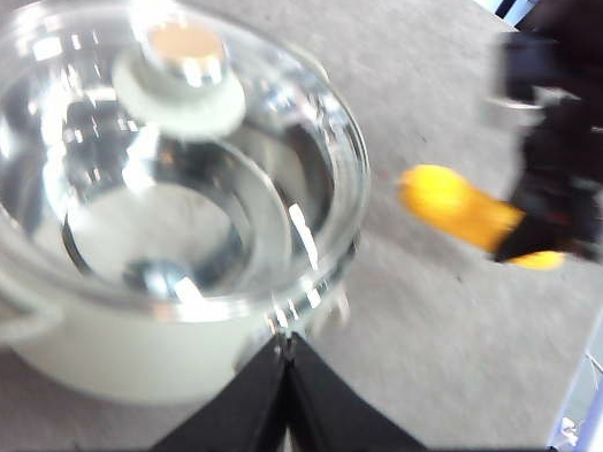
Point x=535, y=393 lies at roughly 44.8 cm from the camera.
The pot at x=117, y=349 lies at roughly 26.3 cm from the camera.
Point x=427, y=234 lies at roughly 52.1 cm from the camera.
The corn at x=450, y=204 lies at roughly 39.6 cm from the camera.
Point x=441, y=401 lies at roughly 41.6 cm from the camera.
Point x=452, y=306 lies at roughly 47.7 cm from the camera.
